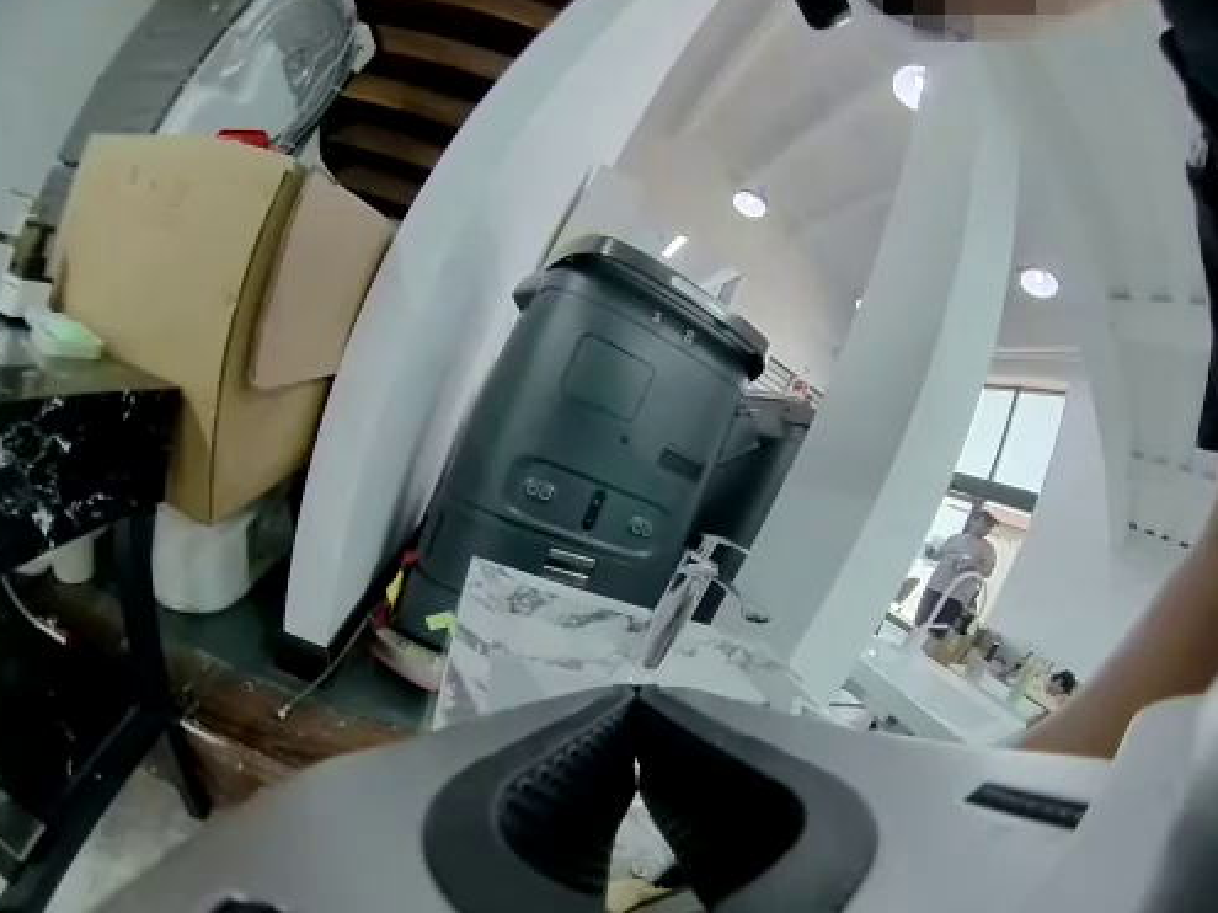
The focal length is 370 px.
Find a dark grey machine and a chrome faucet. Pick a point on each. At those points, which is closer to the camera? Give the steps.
Dark grey machine: at (601, 419), depth ≈ 70.4 cm
Chrome faucet: at (695, 577), depth ≈ 39.9 cm
Comparison: 39.9 < 70.4
Closer: chrome faucet
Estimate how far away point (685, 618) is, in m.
0.41
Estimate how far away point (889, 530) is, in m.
0.58
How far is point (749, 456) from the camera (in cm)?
110.0
